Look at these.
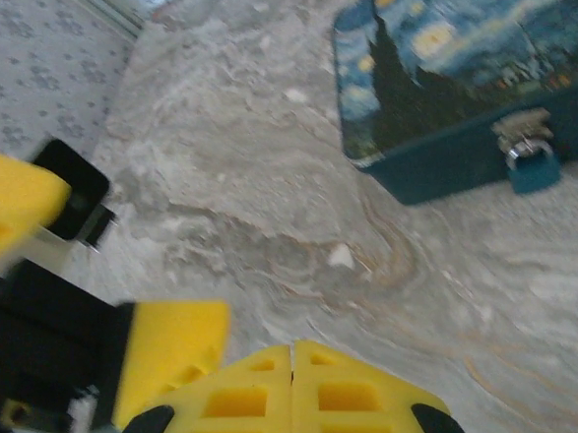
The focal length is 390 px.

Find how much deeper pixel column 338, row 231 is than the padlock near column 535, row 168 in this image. 91 millimeters.
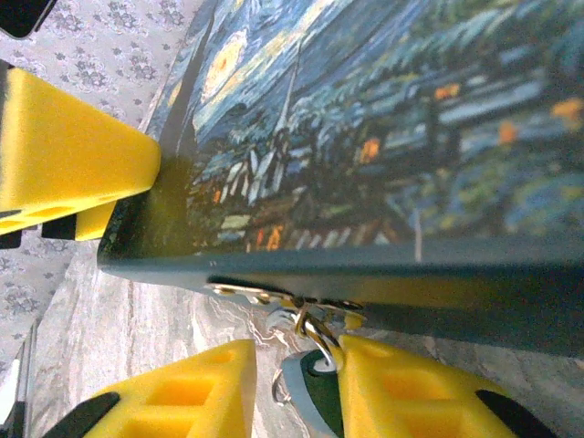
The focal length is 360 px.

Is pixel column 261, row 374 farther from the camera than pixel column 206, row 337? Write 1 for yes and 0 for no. 0
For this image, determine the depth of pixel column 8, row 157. 81 millimeters.
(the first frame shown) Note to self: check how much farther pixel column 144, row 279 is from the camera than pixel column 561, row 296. 236 millimeters.
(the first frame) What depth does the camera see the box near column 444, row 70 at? 198 millimeters.
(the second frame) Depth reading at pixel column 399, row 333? 110 millimeters.
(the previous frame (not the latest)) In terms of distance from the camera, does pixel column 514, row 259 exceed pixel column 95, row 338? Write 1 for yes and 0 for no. 1
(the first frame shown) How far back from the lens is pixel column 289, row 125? 372 millimeters.
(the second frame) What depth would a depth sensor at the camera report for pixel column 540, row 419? 79 millimeters.
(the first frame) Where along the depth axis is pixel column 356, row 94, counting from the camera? 230 millimeters.
